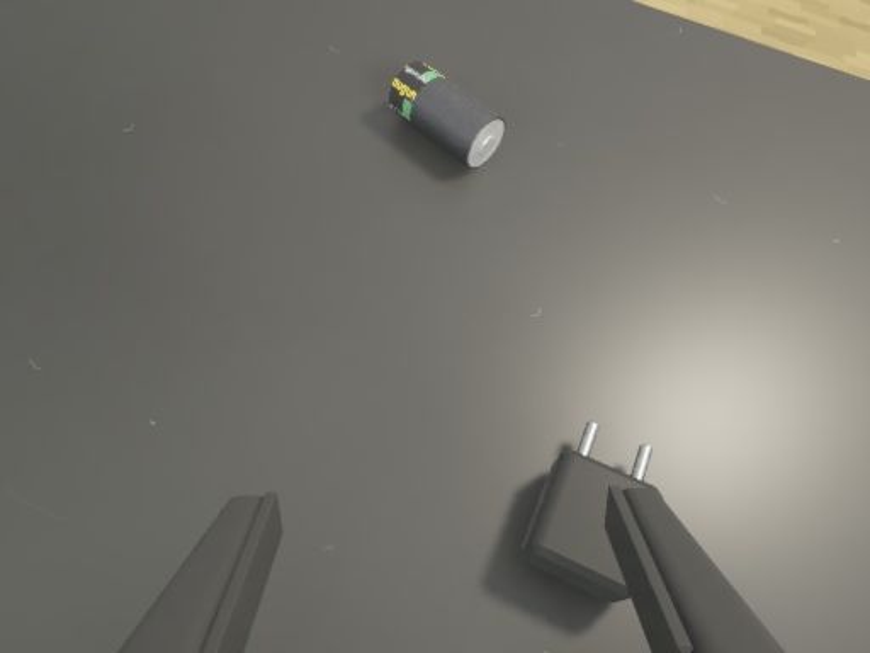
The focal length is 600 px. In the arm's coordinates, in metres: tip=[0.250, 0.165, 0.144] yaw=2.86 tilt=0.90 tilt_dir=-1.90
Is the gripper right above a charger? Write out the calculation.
Charger: pixel (580, 519)
Going straight down, the gripper lands at: (423, 583)
Error right in the image ≈ 0.047 m
Error up in the image ≈ 0.016 m
Image right, in the arm's axes = (cos(yaw), sin(yaw)) = (cos(2.86), sin(2.86)) = (-0.961, 0.278)
Image up, in the arm's axes = (-sin(yaw), cos(yaw)) = (-0.278, -0.961)
Move = error right * image right + error up * image up = 0.047 * (-0.961, 0.278) + 0.016 * (-0.278, -0.961) = (-0.050, -0.002) m
Goal = tip + move = (0.250, 0.165) + (-0.050, -0.002) = (0.200, 0.163) m
Distance to move = sqrt((-0.050)^2 + (-0.002)^2) = 0.050 m
Lined up (within 0.02 m)? 0.050 >= 0.02, so no
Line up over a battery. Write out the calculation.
Battery: pixel (446, 114)
Going straight down, the gripper lands at: (423, 583)
Error right in the image ≈ 0.010 m
Error up in the image ≈ 0.186 m
Image right, in the arm's axes = (cos(yaw), sin(yaw)) = (cos(2.86), sin(2.86)) = (-0.961, 0.278)
Image up, in the arm's axes = (-sin(yaw), cos(yaw)) = (-0.278, -0.961)
Move = error right * image right + error up * image up = 0.010 * (-0.961, 0.278) + 0.186 * (-0.278, -0.961) = (-0.061, -0.176) m
Goal = tip + move = (0.250, 0.165) + (-0.061, -0.176) = (0.189, -0.011) m
Distance to move = sqrt((-0.061)^2 + (-0.176)^2) = 0.186 m
Lined up already (within 0.02 m)? 0.186 >= 0.02, so no
